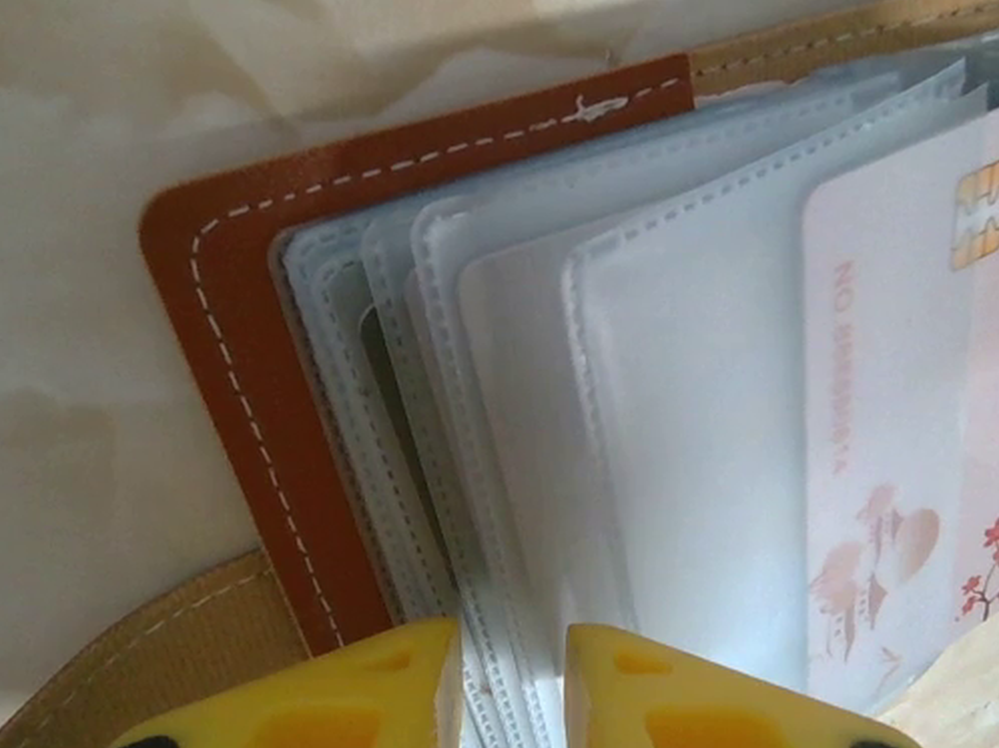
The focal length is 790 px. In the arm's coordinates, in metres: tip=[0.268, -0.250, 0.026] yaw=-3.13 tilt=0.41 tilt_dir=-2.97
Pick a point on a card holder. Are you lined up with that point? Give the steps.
Card holder: at (231, 404)
Where the gripper would land: (514, 658)
Offset right in the image ≈ -0.028 m
Offset up in the image ≈ 0.034 m
Image right, in the arm's axes = (cos(yaw), sin(yaw)) = (cos(-3.13), sin(-3.13)) = (-1.000, -0.012)
Image up, in the arm's axes = (-sin(yaw), cos(yaw)) = (0.012, -1.000)
Move = offset right · image right + offset up · image up = -0.028 · (-1.000, -0.012) + 0.034 · (0.012, -1.000) = (0.028, -0.034) m
New position = tip + move = (0.268, -0.250) + (0.028, -0.034) = (0.296, -0.284) m
Distance to move = √(0.028² + (-0.034)²) = 0.044 m
Lined up (within 0.02 m)? 0.044 ≥ 0.02, so no
